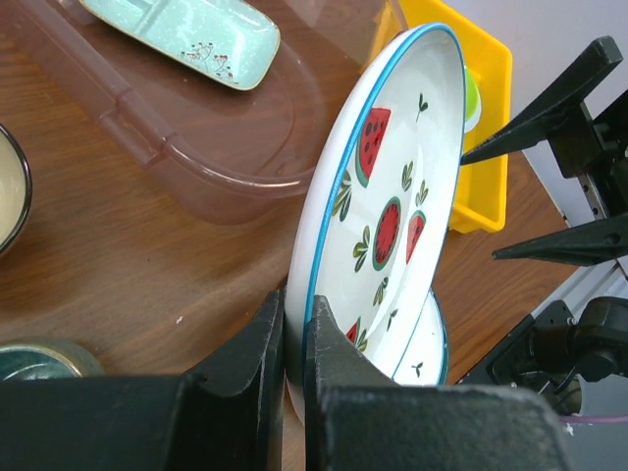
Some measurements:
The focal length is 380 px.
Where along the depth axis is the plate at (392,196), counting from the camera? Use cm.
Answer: It's roughly 20.8 cm from the lens.
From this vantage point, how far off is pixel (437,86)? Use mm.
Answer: Somewhere near 205 mm.
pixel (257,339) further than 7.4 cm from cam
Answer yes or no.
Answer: yes
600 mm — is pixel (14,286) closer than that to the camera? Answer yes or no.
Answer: yes
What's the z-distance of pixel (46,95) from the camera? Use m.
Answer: Estimated at 0.388 m.
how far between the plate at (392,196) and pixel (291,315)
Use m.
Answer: Approximately 0.113 m.
